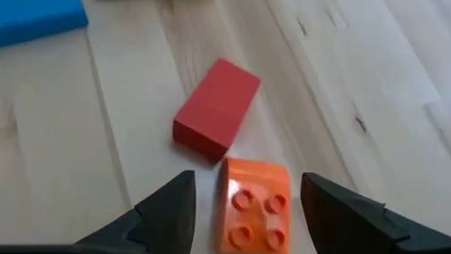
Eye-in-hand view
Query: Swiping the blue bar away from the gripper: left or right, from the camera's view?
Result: Left
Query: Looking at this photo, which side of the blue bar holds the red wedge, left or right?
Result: Right
